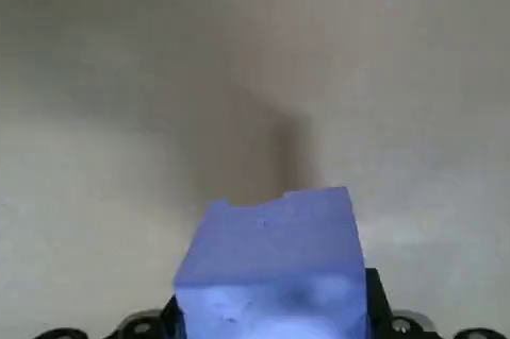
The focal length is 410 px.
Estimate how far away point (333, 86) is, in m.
0.204
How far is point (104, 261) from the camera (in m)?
0.215
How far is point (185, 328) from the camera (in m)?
0.118
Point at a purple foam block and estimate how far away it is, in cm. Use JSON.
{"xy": [270, 289], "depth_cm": 12.0}
